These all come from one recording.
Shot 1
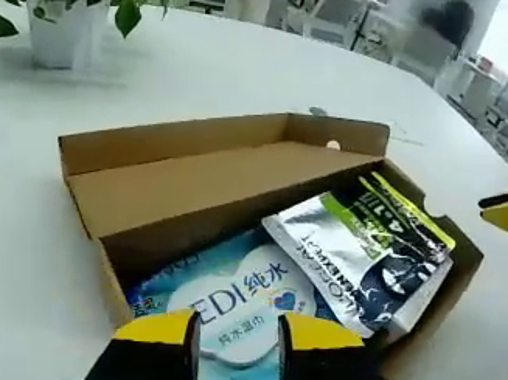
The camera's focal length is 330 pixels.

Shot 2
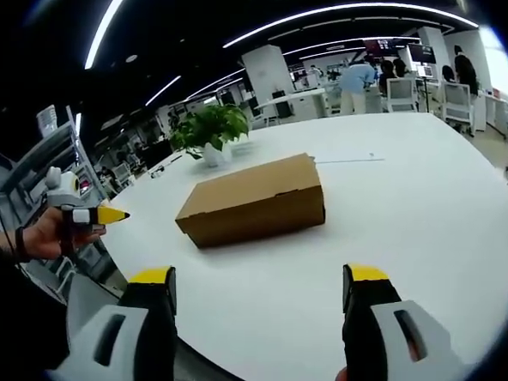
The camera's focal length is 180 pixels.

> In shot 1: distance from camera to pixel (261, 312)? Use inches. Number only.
8.3
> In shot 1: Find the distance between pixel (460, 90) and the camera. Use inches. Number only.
144.5
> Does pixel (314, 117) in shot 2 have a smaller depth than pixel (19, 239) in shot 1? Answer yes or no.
no
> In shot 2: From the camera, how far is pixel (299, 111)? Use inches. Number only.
116.5
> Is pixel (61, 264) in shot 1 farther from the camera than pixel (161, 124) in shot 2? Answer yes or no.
no
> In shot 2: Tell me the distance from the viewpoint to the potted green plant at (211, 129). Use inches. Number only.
28.3
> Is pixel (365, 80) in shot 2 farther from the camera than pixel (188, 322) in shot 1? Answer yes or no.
yes
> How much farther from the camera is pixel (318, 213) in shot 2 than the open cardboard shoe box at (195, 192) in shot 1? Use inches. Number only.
3.1
